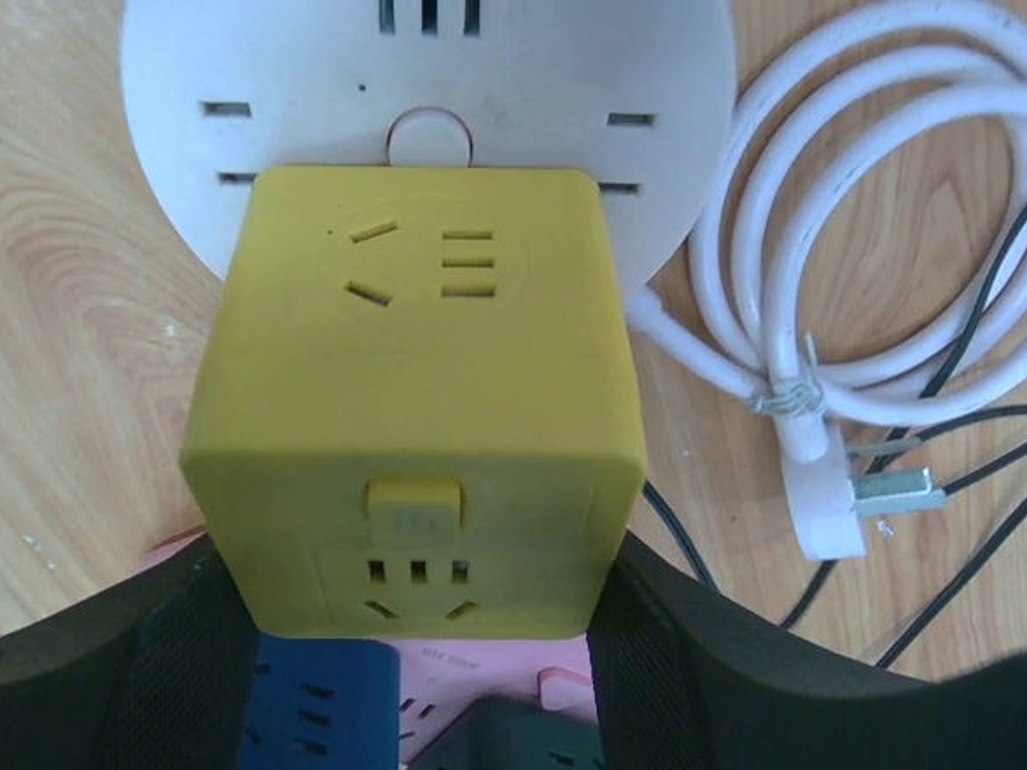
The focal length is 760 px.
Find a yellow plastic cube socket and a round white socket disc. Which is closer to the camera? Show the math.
Yellow plastic cube socket: pixel (415, 454), depth ≈ 8.9 cm
Round white socket disc: pixel (585, 86), depth ≈ 11.6 cm
Comparison: 8.9 < 11.6
Closer to the camera: yellow plastic cube socket
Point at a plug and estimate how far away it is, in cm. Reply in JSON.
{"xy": [837, 497], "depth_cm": 19.5}
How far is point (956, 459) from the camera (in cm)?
23.3
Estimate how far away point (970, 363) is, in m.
0.211
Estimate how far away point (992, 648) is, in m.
0.281
